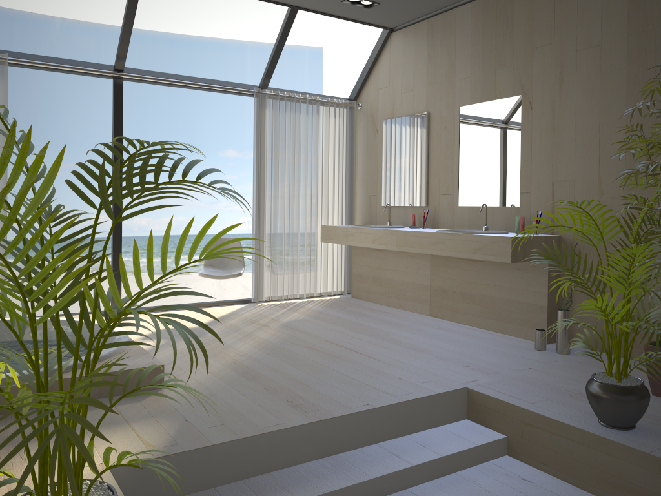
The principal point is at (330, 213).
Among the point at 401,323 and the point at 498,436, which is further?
the point at 401,323

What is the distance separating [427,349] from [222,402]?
5.32 feet

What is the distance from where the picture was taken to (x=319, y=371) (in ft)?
10.9

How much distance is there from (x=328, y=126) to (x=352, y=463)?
13.1 feet

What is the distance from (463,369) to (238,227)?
1286 cm

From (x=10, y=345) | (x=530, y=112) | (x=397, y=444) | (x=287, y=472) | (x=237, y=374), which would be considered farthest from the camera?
(x=530, y=112)

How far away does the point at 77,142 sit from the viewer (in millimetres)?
14241

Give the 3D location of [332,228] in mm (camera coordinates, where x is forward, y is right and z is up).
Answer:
(5670, 22, -145)

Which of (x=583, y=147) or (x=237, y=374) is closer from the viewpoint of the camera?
(x=237, y=374)

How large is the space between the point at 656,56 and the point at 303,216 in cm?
340

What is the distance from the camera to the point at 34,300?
1.39m

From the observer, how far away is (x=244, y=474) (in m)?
2.36

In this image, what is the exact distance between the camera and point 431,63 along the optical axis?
5.26 meters

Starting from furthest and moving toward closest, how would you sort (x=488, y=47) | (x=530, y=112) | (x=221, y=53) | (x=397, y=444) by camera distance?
(x=221, y=53) → (x=488, y=47) → (x=530, y=112) → (x=397, y=444)

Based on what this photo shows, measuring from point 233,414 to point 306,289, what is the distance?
10.7 feet

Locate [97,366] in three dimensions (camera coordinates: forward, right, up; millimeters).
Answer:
(2936, -1196, -785)

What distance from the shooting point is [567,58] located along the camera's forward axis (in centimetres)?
409

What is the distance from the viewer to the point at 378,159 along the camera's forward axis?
592 centimetres

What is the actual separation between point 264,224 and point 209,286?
34.5ft

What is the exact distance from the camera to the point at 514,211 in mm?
4468

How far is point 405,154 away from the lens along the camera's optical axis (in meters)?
5.53

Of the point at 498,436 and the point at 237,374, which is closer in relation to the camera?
the point at 498,436

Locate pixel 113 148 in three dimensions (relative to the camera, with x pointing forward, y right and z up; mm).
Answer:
(1583, -602, 181)
